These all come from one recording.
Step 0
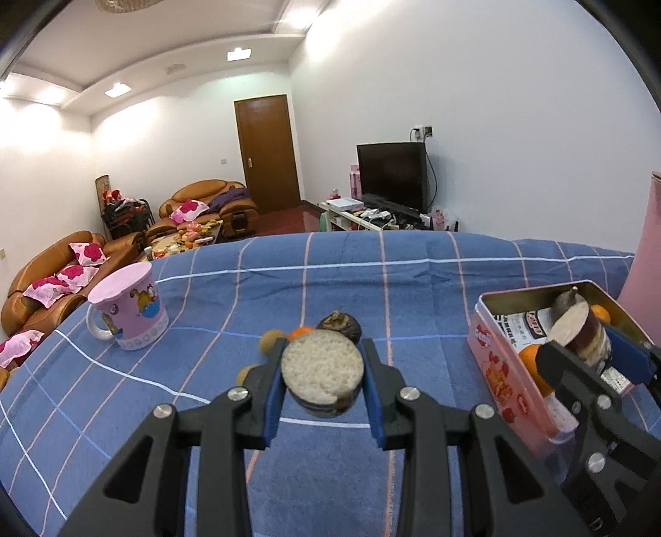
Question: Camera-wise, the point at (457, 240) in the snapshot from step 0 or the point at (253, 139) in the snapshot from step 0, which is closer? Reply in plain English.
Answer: In the comparison between the point at (457, 240) in the snapshot from step 0 and the point at (253, 139) in the snapshot from step 0, the closer to the camera is the point at (457, 240) in the snapshot from step 0.

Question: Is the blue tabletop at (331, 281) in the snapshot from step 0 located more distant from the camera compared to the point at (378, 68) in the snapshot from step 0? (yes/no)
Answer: no

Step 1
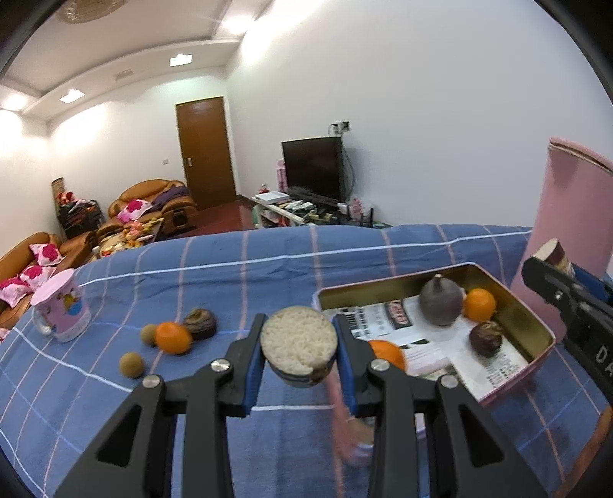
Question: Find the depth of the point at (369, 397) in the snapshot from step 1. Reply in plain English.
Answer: The range from the camera to the point at (369, 397) in the snapshot from step 1 is 0.2 ft.

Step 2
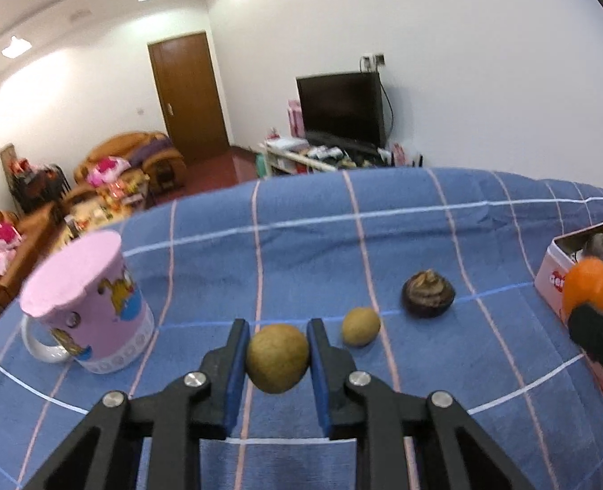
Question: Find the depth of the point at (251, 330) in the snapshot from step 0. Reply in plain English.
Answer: The range from the camera to the point at (251, 330) in the snapshot from step 0 is 0.9 ft.

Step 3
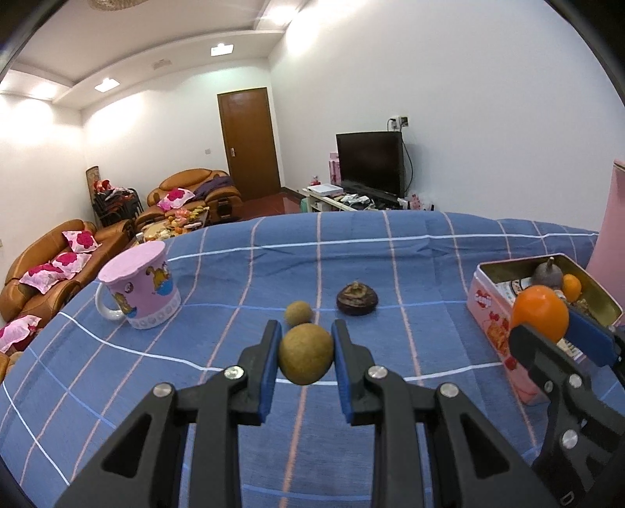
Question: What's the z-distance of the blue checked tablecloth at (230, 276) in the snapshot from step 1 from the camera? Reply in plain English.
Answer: Looking through the camera, the blue checked tablecloth at (230, 276) in the snapshot from step 1 is about 0.9 ft away.

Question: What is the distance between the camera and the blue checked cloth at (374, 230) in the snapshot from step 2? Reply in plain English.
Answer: From where the picture was taken, the blue checked cloth at (374, 230) in the snapshot from step 2 is about 0.8 ft away.

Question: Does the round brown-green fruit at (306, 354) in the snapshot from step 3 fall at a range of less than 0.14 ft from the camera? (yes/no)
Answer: no

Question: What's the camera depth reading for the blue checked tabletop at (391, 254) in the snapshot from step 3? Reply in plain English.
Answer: Relative to the camera, the blue checked tabletop at (391, 254) in the snapshot from step 3 sits at a depth of 0.9 ft.

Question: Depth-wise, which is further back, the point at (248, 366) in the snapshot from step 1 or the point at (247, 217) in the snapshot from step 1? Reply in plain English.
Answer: Ranking the point at (248, 366) in the snapshot from step 1 and the point at (247, 217) in the snapshot from step 1 by depth, the farther comes out as the point at (247, 217) in the snapshot from step 1.

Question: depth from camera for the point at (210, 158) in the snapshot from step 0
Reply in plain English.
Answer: The point at (210, 158) in the snapshot from step 0 has a depth from the camera of 11.3 ft.

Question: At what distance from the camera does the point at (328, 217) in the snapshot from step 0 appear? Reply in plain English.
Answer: Relative to the camera, the point at (328, 217) in the snapshot from step 0 sits at a depth of 7.7 ft.

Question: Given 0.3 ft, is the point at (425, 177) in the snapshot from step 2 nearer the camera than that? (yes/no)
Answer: no

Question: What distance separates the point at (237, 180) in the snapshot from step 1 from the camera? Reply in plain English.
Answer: The point at (237, 180) in the snapshot from step 1 lies at roughly 13.6 ft from the camera.

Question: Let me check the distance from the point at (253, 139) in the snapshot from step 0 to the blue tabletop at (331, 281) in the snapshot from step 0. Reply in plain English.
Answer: The point at (253, 139) in the snapshot from step 0 and the blue tabletop at (331, 281) in the snapshot from step 0 sit about 13.9 ft from each other.

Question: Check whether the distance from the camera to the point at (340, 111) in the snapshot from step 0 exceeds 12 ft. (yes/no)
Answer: no

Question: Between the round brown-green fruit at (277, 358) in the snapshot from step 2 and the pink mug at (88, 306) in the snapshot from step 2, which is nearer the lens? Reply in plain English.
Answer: Between the pink mug at (88, 306) in the snapshot from step 2 and the round brown-green fruit at (277, 358) in the snapshot from step 2, the one closer to the camera is the round brown-green fruit.

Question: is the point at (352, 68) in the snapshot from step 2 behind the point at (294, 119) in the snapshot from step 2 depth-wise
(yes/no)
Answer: no

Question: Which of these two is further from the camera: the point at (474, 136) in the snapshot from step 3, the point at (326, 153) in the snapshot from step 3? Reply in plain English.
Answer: From the camera's viewpoint, the farther of the point at (474, 136) in the snapshot from step 3 and the point at (326, 153) in the snapshot from step 3 is the point at (326, 153) in the snapshot from step 3.

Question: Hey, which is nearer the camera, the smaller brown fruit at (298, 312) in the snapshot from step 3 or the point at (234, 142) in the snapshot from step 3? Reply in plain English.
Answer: In the comparison between the smaller brown fruit at (298, 312) in the snapshot from step 3 and the point at (234, 142) in the snapshot from step 3, the closer to the camera is the smaller brown fruit at (298, 312) in the snapshot from step 3.

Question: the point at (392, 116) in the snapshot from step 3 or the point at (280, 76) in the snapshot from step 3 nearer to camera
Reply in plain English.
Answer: Comparing how far the point at (392, 116) in the snapshot from step 3 and the point at (280, 76) in the snapshot from step 3 are from the camera, the nearer is the point at (392, 116) in the snapshot from step 3.

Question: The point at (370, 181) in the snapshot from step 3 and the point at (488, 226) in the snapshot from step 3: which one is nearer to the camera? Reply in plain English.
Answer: The point at (370, 181) in the snapshot from step 3 and the point at (488, 226) in the snapshot from step 3 differ in depth, and the closer of them is the point at (488, 226) in the snapshot from step 3.

